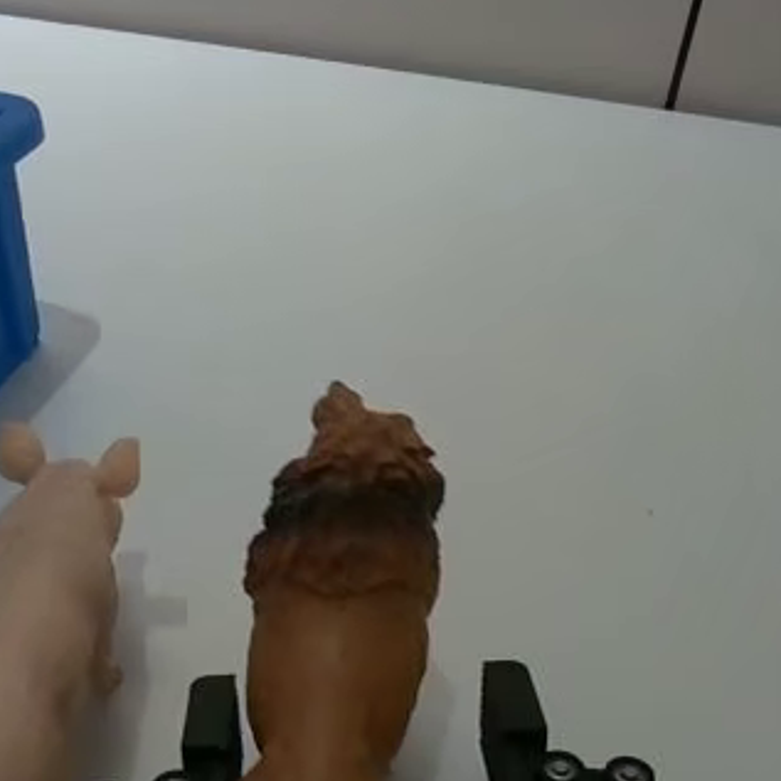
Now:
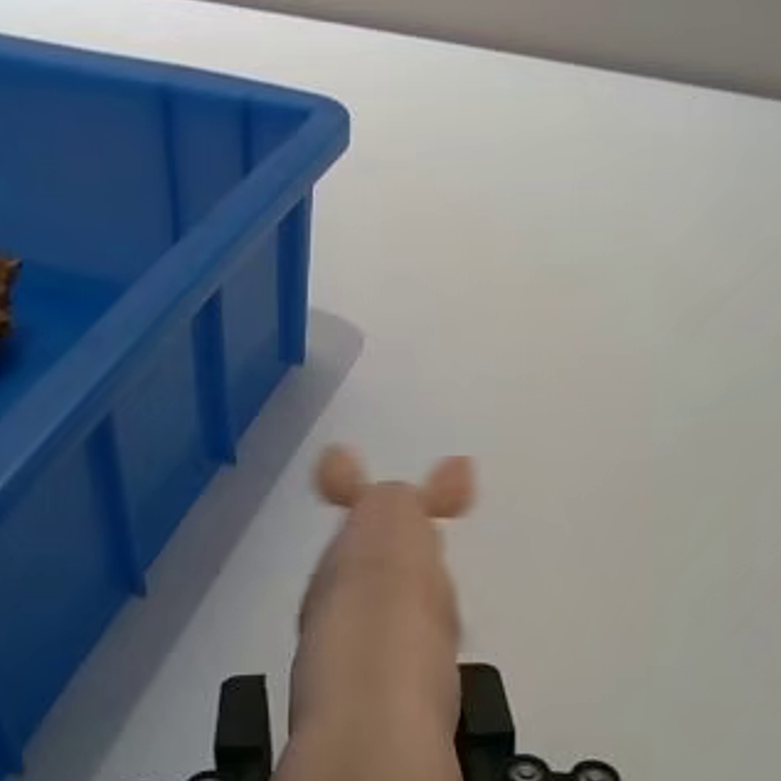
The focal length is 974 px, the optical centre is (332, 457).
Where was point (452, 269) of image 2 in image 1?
[206, 263]
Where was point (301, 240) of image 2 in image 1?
[6, 230]
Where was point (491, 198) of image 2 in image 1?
[259, 195]
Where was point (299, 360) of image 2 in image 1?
[28, 353]
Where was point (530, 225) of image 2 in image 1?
[293, 219]
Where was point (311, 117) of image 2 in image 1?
[2, 114]
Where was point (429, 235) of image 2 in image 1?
[191, 232]
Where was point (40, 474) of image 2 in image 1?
out of view
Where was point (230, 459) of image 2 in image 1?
out of view
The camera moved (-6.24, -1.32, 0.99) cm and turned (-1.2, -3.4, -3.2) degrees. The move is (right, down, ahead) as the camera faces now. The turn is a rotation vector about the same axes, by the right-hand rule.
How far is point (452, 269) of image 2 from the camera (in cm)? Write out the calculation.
Same point in image 1: (206, 263)
Lens distortion: small
With the camera's turn undone = (206, 263) rotated by (1.2, 3.4, 3.2) degrees = (275, 238)
Disparity in x = 275 - 452 = -177 px
Pixels from centre = 275 - 332 = -57 px
Depth = (focal length * move right - pixels from centre * move ahead) / disparity = (974 * (-6.24) - (-57) * 0.99) / (-177) = (-6077.76 - (-56.43)) / (-177) = -6021.33 / (-177) = 34.0 cm
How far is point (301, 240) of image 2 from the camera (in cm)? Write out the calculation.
Same point in image 1: (6, 230)
Lens distortion: small
With the camera's turn undone = (6, 230) rotated by (1.2, 3.4, 3.2) degrees = (81, 196)
Disparity in x = 81 - 301 = -220 px
Pixels from centre = 81 - 332 = -251 px
Depth = (focal length * move right - pixels from centre * move ahead) / disparity = (974 * (-6.24) - (-251) * 0.99) / (-220) = (-6077.76 - (-248.49)) / (-220) = -5829.27 / (-220) = 26.5 cm
